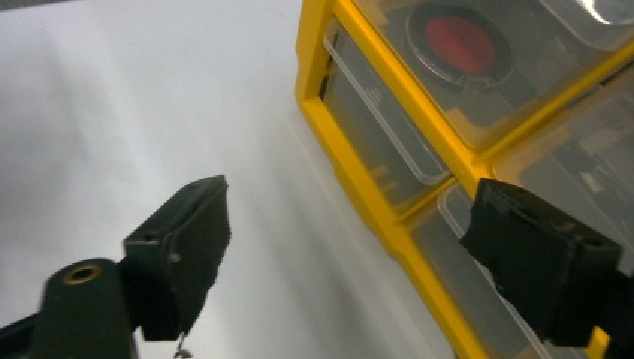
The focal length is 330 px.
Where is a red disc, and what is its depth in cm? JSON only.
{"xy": [459, 39], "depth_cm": 13.3}
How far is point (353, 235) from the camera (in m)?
0.250
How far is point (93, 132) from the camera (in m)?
0.250
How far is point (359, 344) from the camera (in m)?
0.219
